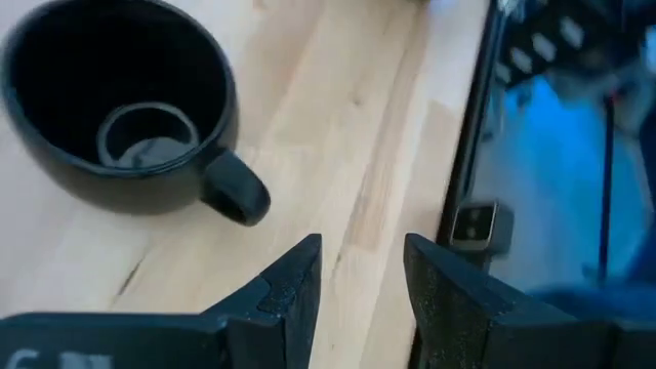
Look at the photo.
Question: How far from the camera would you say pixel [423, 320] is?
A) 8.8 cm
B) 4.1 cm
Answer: A) 8.8 cm

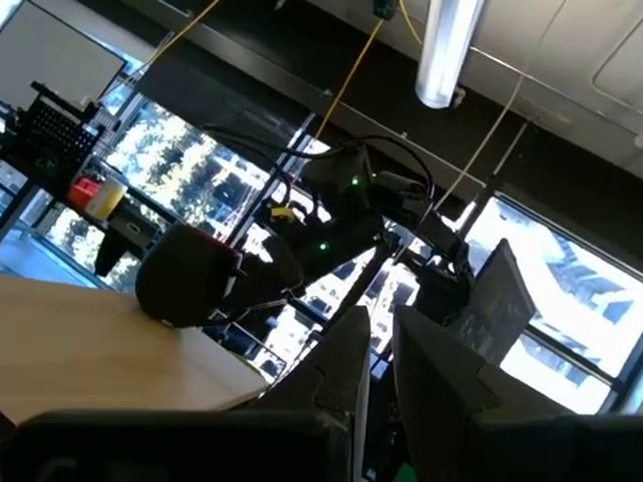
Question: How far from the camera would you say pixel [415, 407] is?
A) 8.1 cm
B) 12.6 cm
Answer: A) 8.1 cm

